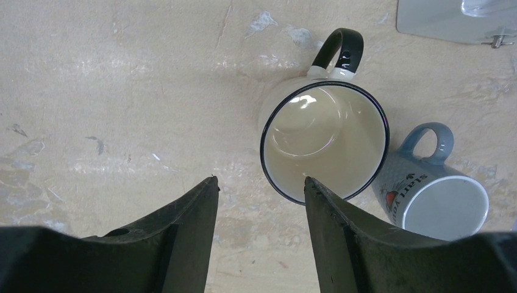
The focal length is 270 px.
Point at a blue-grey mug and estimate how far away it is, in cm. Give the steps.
Pixel: (433, 199)
Endpoints: (387, 213), (459, 172)
Apparent span = sqrt((459 - 387)^2 + (213 - 172)^2) = 83 px
Actual span: about 6.2 cm
Depth = focal length * actual span / apparent span = 270 * 6.2 / 83 = 20.2 cm
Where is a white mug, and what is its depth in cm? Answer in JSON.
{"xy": [324, 127], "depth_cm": 26.3}
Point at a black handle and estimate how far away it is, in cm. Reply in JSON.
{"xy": [345, 39], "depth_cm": 16.9}
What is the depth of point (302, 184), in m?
0.212
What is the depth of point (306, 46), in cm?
23.7
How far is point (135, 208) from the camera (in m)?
0.280
